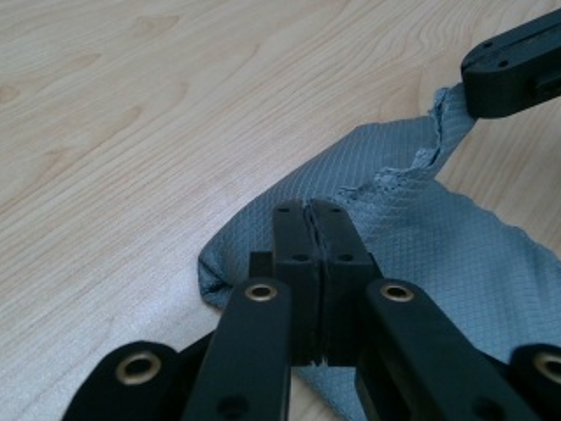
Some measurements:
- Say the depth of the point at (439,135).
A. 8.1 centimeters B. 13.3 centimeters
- B. 13.3 centimeters
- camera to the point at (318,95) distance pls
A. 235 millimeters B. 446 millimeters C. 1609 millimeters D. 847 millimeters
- A. 235 millimeters
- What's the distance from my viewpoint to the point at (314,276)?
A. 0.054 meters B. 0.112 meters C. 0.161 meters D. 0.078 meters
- D. 0.078 meters
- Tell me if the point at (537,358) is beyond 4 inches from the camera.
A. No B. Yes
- A. No
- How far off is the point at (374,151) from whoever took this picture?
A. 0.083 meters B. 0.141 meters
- B. 0.141 meters
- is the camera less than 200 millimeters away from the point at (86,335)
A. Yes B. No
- A. Yes
